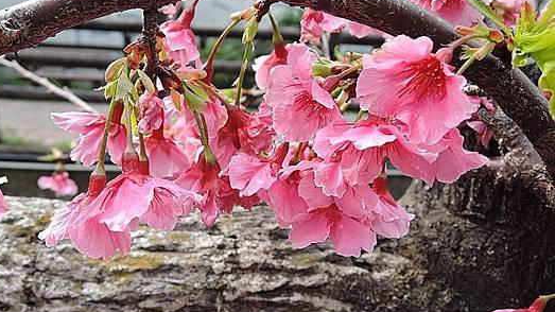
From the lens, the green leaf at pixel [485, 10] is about 27.2 centimetres away.
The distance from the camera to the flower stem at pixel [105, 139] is 27.2 centimetres.
